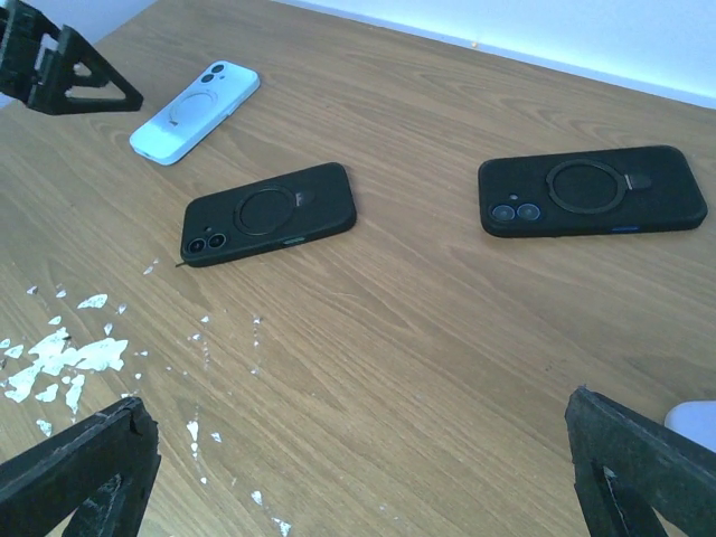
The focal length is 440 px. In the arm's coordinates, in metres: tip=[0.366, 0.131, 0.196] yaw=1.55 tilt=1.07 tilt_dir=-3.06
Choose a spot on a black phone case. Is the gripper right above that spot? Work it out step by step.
Black phone case: at (304, 206)
Where the gripper would land: (421, 509)
Error right in the image ≈ -0.078 m
Error up in the image ≈ 0.225 m
Image right, in the arm's axes = (cos(yaw), sin(yaw)) = (cos(1.55), sin(1.55)) = (0.021, 1.000)
Image up, in the arm's axes = (-sin(yaw), cos(yaw)) = (-1.000, 0.021)
Move = error right × image right + error up × image up = -0.078 × (0.021, 1.000) + 0.225 × (-1.000, 0.021) = (-0.227, -0.073) m
New position = tip + move = (0.366, 0.131) + (-0.227, -0.073) = (0.139, 0.058) m
Distance to move = √((-0.227)² + (-0.073)²) = 0.238 m
Lined up (within 0.02 m)? 0.238 ≥ 0.02, so no
